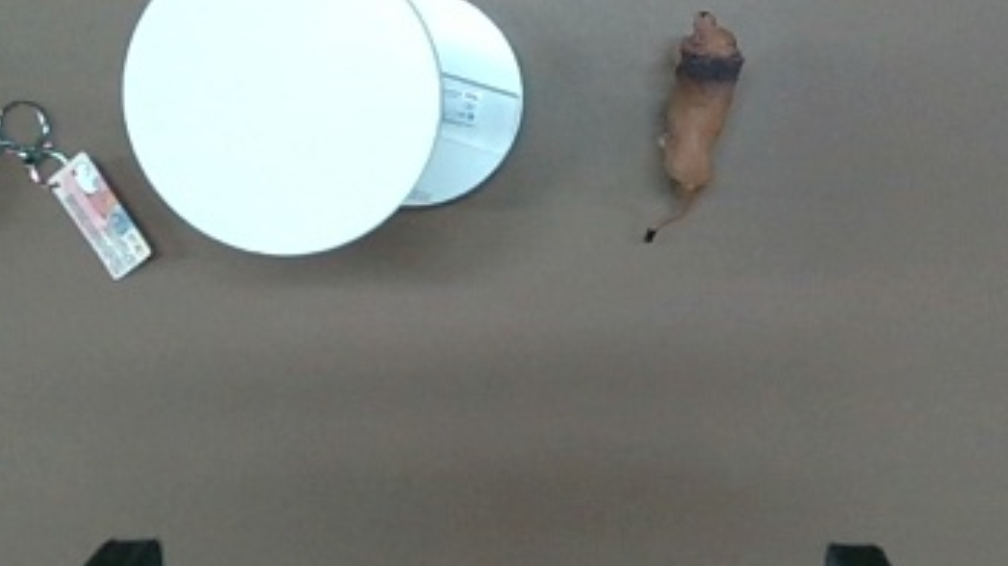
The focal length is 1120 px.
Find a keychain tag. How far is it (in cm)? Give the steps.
Position in the image: (82, 192)
Edge pixels: (65, 166), (135, 265)
Apparent size = √((135 − 65)² + (265 − 166)²) = 121 px
Real size ≈ 6.9 cm
Distance from the camera = focal length × real size / apparent size = 1120 × 6.9 / 121 = 63.9 cm
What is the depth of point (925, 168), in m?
0.645
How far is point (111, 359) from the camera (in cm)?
64.1
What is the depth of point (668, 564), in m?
0.657
